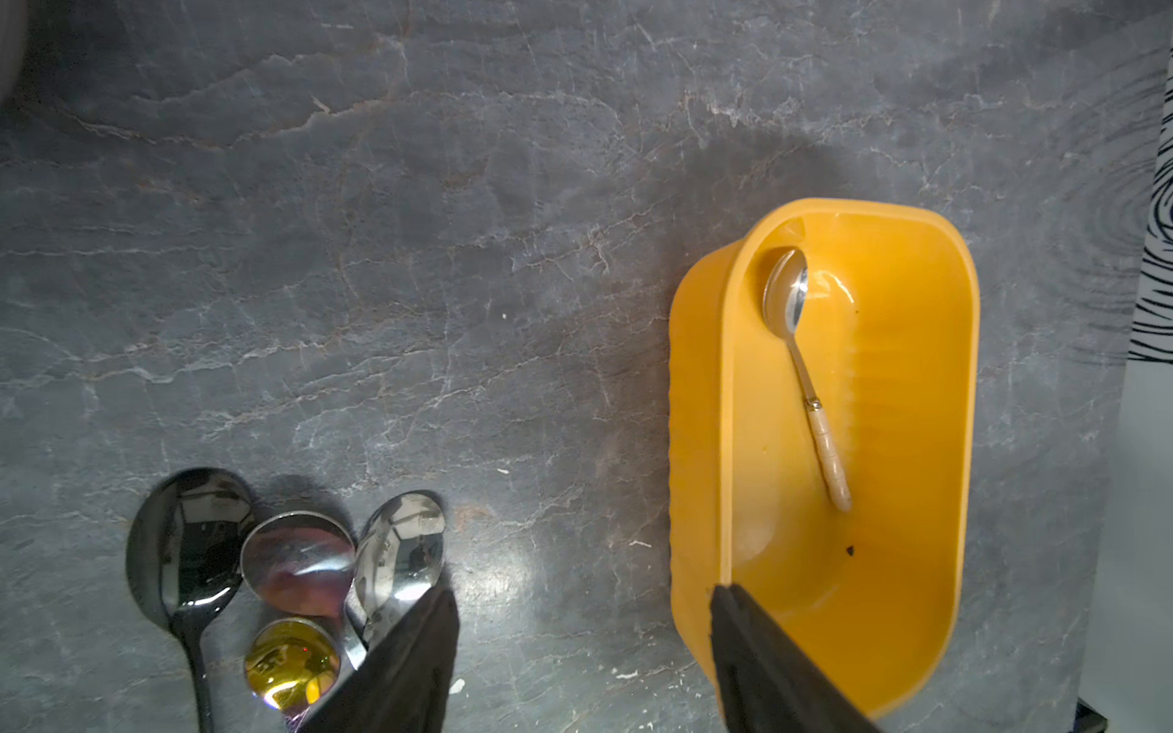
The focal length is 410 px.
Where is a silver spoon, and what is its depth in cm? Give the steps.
Pixel: (401, 548)
Opposite edges: (356, 565), (440, 575)
Size in pixels = √((440 - 356)² + (575 - 565)²) = 85 px
Actual size ≈ 3.7 cm
Distance = focal length · actual size / size in pixels = 410 · 3.7 / 85 = 17.8 cm
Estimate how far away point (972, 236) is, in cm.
31.3
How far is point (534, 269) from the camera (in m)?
0.202
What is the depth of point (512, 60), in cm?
19.1
